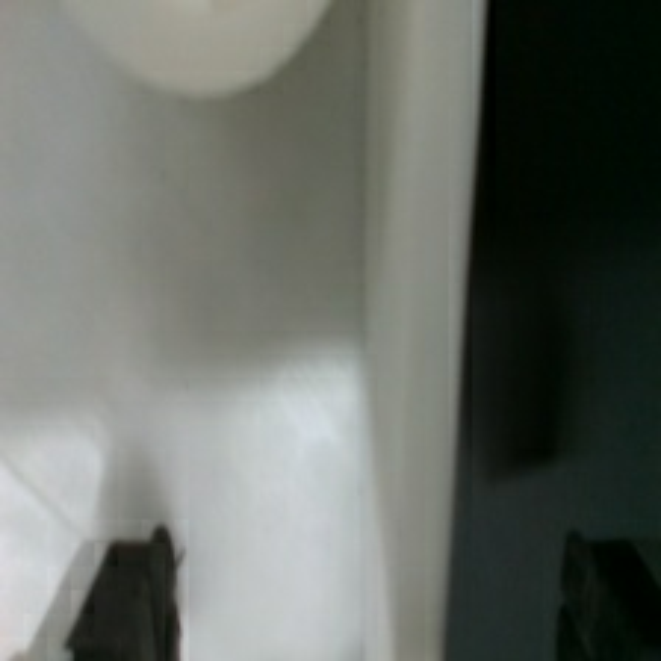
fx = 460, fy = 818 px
1. What distance separates the surface at (311, 432) from the camera?
[A] 4 inches [B] 20 inches [C] 6 inches [D] 11 inches
[A] 4 inches
2. what depth is the surface at (54, 482) at
[A] 5 inches [B] 3 inches [C] 8 inches [D] 12 inches
[B] 3 inches
3. What's the depth of the surface at (22, 343) in this frame?
[A] 6 inches [B] 3 inches
[B] 3 inches
4. How far away does the surface at (87, 349) sit from the point where this was shot?
[A] 2 inches [B] 3 inches [C] 1 inch [D] 6 inches
[B] 3 inches
5. How far does the camera sit from the surface at (184, 293)?
[A] 3 inches [B] 2 inches
[A] 3 inches
